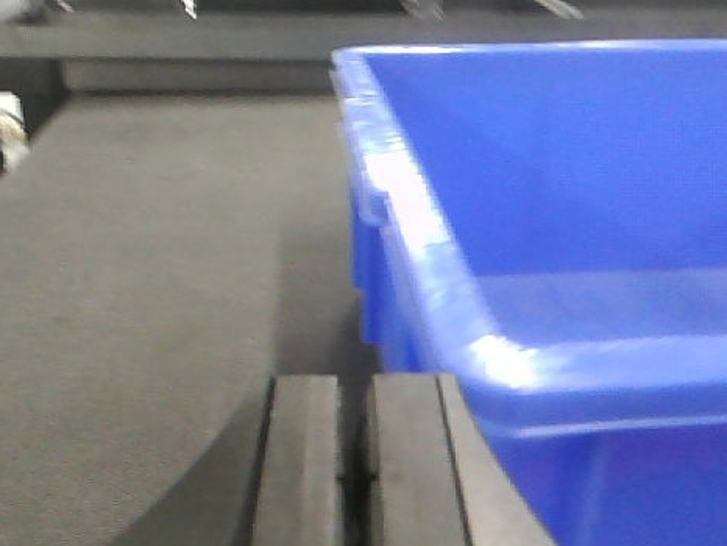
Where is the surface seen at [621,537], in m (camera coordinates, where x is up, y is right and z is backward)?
(-0.075, 0.074, -0.232)

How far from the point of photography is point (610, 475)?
21.6 centimetres

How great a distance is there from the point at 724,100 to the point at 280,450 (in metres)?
0.515

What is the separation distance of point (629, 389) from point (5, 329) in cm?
43.1

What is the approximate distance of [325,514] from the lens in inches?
3.24

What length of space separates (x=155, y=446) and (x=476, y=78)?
0.296 metres

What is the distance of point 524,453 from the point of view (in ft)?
0.691

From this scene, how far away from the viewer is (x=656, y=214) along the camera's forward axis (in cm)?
55.4

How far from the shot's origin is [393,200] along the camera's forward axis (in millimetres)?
282

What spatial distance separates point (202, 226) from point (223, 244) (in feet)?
0.134

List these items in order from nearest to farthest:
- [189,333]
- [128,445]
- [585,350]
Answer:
[585,350] < [128,445] < [189,333]

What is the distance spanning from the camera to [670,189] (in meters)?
0.546

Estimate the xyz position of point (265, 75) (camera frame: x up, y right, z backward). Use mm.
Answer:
(249, -123, -952)

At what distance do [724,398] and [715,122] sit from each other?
385 mm

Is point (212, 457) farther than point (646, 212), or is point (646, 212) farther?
point (646, 212)

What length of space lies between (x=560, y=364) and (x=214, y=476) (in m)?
0.129

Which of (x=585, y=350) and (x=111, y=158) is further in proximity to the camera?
(x=111, y=158)

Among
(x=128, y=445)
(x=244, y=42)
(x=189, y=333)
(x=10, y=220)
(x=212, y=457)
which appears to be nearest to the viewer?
(x=212, y=457)

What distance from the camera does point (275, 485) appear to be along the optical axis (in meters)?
0.086

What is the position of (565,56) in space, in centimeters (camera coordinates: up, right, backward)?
(14.0, 13.1, -49.4)

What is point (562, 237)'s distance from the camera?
55.4 centimetres

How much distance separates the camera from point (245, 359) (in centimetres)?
48.2

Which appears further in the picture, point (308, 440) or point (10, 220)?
point (10, 220)
